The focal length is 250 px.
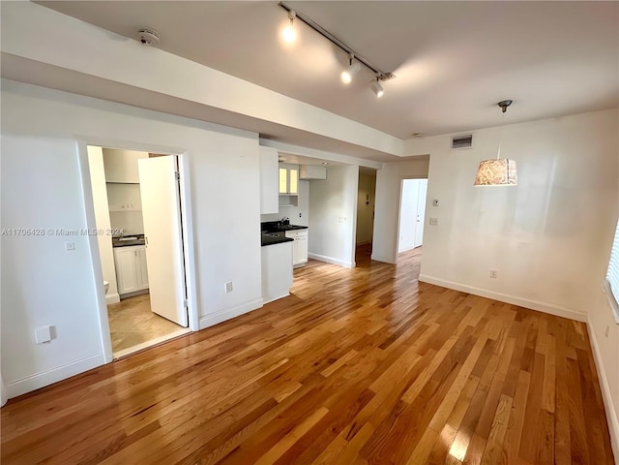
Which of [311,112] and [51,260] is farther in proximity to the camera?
[311,112]

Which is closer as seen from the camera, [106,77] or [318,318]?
[106,77]

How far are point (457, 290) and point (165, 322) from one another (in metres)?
4.60

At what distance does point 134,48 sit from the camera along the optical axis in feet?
6.01

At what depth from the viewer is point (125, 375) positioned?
226 cm

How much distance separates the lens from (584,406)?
6.54 feet

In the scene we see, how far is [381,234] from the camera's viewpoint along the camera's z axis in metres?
6.22

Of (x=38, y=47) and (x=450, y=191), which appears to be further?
(x=450, y=191)

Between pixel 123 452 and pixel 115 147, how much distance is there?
2.33m

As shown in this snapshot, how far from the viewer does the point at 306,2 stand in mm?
1444

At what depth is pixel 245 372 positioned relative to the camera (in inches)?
91.1

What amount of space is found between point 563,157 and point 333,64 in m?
3.45

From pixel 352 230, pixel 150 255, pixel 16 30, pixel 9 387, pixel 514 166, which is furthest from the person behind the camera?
pixel 352 230

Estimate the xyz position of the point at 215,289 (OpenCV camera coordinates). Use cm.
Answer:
(-116, 70, 312)

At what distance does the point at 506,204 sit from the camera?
3844 mm

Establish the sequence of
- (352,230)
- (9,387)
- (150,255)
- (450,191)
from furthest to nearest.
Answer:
(352,230) → (450,191) → (150,255) → (9,387)

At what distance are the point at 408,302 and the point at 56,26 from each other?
4.53 m

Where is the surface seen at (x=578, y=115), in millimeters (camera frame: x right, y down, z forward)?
(3435, -1486, 3225)

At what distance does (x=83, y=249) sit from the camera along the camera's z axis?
2180 mm

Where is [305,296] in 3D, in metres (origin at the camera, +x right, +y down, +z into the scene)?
(-0.07, 1.04, 4.09)

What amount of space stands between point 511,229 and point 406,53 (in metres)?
3.28

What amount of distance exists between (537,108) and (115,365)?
17.5ft

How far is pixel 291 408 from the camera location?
76.1 inches
